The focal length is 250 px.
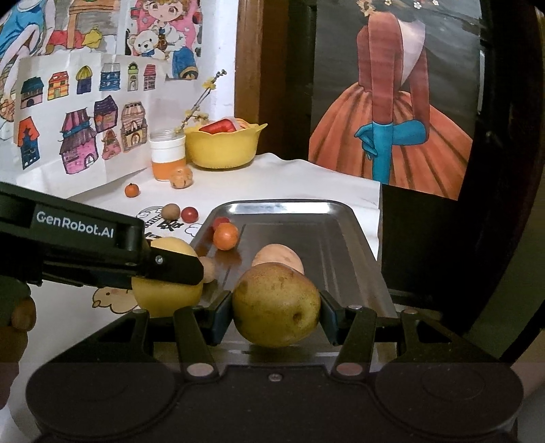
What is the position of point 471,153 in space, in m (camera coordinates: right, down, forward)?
(0.687, -0.288, 0.663)

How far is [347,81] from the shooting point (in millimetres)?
709

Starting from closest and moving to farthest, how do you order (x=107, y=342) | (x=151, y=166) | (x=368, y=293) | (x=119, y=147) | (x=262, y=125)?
(x=107, y=342), (x=368, y=293), (x=119, y=147), (x=151, y=166), (x=262, y=125)

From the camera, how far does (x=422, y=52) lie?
566 mm

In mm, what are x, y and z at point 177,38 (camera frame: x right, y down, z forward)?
(-235, -475, 445)

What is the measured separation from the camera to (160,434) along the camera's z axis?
0.033 meters

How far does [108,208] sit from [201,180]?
20.6cm

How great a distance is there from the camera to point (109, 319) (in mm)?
189

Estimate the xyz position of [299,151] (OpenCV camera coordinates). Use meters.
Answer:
(0.088, -0.302, 0.888)

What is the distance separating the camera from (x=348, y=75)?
2.280 ft

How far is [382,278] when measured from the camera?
0.726 ft

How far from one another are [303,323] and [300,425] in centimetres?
7.9

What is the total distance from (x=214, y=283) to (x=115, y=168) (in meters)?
0.351

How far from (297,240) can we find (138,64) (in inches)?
18.90

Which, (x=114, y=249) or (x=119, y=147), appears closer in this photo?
(x=114, y=249)

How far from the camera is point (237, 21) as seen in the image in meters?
0.529

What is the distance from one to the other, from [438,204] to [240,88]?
779 millimetres

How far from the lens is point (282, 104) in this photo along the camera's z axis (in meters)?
0.789

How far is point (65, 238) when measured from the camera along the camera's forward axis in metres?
0.069

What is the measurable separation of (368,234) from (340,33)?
73.1 cm

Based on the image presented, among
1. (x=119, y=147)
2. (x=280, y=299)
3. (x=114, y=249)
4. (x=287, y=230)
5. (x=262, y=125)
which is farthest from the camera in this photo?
(x=262, y=125)

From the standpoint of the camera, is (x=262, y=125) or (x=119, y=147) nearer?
(x=119, y=147)

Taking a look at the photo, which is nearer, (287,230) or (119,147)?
(287,230)
